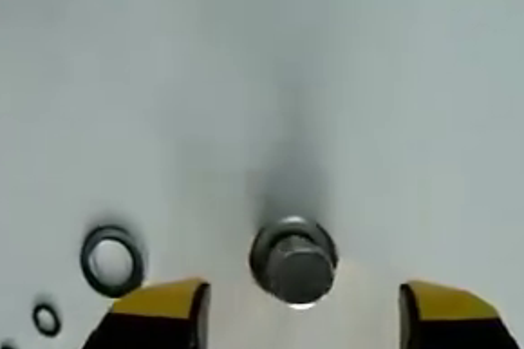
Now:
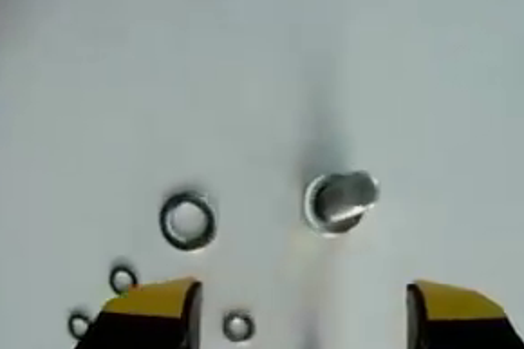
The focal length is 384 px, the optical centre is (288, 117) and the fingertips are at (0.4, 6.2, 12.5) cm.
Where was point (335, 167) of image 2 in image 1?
[319, 174]
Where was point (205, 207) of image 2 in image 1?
[129, 244]
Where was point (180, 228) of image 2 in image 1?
[103, 269]
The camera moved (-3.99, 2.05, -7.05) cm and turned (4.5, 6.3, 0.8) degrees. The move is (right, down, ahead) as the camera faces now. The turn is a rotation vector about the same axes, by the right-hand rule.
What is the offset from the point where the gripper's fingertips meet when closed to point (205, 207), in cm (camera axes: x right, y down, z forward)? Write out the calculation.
In image 1: (129, 244)
Lens distortion: significant, but it mostly cancels in the depth
With the camera's turn undone = (129, 244) rotated by (-4.5, -6.3, -0.8) degrees = (73, 289)
Shift in x = 73 − 205 = -132 px
Pixels from centre = 73 − 288 = -215 px
Depth = (focal length × move right − pixels from centre × move ahead) / shift = (384 × (-3.99) − (-215) × (-7.05)) / (-132) = (-1532.16 − 1515.75) / (-132) = -3047.91 / (-132) = 23.1 cm
Right of the camera ≈ -5.2 cm
Down from the camera ≈ 5.6 cm
From the fingertips = (right, down, depth) − fingertips = (-5.2, 5.6, 23.1) − (0.4, 6.2, 12.5) = (-5.6, -0.6, 10.6) cm
If I closed now, would that point be between the fingertips? no
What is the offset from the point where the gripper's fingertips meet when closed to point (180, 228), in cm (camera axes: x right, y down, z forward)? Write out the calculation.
In image 1: (103, 269)
Lens distortion: too large to triangulate
Depth ≈ 21.8 cm
Right of the camera ≈ -6.5 cm
Down from the camera ≈ 6.6 cm
From the fingertips = (right, down, depth) − fingertips = (-6.5, 6.6, 21.8) − (0.4, 6.2, 12.5) = (-6.9, 0.4, 9.3) cm
If I closed now, would that point be between the fingertips? no
